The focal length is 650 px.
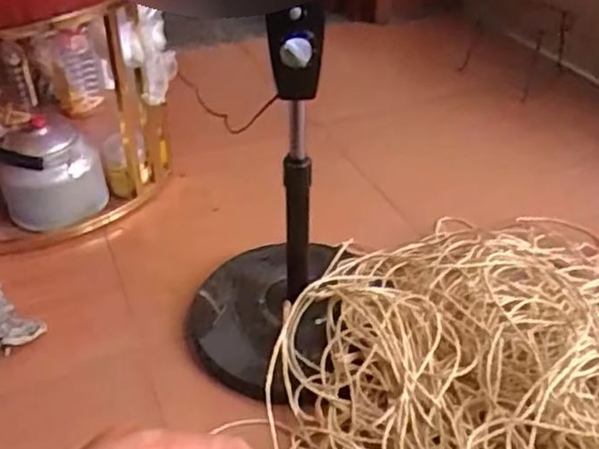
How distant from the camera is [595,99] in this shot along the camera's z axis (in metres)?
1.590

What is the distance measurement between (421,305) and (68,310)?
0.616 meters

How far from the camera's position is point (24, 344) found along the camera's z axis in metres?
1.036

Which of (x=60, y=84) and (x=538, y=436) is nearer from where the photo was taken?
(x=538, y=436)

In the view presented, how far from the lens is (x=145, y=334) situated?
3.723ft

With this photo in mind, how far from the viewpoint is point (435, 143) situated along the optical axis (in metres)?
1.702

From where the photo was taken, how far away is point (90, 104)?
1578mm

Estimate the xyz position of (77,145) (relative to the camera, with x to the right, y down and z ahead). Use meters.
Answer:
(-0.432, -0.153, 1.248)

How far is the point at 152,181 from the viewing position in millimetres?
1365

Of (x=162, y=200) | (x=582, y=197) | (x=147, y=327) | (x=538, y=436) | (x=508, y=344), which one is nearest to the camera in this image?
(x=538, y=436)

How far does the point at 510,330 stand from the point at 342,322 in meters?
0.240

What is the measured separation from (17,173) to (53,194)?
0.076 meters

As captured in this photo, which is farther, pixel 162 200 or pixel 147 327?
pixel 162 200

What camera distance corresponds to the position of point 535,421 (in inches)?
31.77

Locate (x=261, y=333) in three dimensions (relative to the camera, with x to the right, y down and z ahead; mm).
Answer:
(-61, 172, 1032)

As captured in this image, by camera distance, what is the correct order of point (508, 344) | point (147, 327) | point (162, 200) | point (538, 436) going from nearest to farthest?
point (538, 436) < point (508, 344) < point (147, 327) < point (162, 200)

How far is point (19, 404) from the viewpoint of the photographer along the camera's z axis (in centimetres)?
99.4

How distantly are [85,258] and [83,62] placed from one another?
0.525 meters

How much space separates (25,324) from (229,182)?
49.8 centimetres

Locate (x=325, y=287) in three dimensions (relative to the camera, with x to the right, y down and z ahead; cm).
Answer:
(4.0, 10.0, 102.9)

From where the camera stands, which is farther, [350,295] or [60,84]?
[60,84]

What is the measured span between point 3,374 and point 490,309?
759 mm

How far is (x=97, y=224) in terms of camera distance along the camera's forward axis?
1.285m
